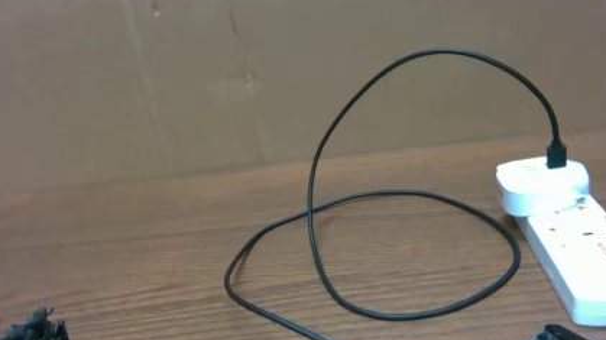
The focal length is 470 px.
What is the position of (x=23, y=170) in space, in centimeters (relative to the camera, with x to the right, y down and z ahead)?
(-43.6, 0.0, 73.2)

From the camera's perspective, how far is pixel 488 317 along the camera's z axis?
13.19 inches

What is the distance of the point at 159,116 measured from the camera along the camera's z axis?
26.03 inches

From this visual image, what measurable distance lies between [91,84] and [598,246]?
0.627 metres

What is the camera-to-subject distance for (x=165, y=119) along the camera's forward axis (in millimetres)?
662

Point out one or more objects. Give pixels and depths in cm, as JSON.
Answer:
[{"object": "charger", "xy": [427, 54], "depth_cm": 51.5}]

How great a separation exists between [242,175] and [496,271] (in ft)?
1.195

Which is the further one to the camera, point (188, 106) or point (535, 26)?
point (188, 106)

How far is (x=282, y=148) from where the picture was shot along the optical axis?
0.652 metres

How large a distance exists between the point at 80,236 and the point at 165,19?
0.958 ft

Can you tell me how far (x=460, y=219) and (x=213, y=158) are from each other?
0.363 metres

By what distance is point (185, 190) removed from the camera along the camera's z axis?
0.636 m

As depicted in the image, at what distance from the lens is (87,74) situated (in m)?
0.652

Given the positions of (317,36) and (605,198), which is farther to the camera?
(317,36)

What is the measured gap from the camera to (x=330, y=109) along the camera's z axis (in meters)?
0.620

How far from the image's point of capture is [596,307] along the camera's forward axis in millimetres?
304

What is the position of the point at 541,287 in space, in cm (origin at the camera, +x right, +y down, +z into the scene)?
(18.1, 8.9, 35.1)

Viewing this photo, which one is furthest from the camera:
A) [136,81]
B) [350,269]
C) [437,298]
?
[136,81]
